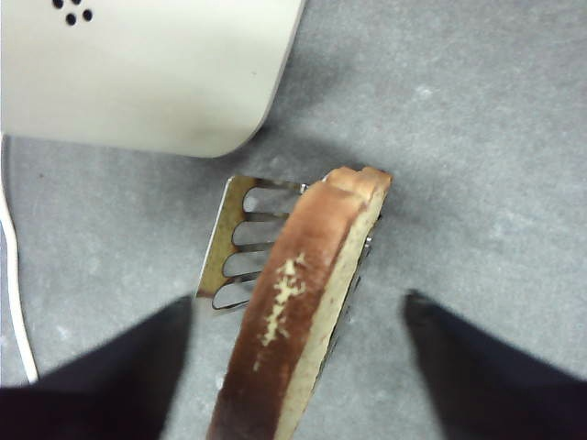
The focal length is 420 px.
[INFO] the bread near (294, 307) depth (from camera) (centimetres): 10.5
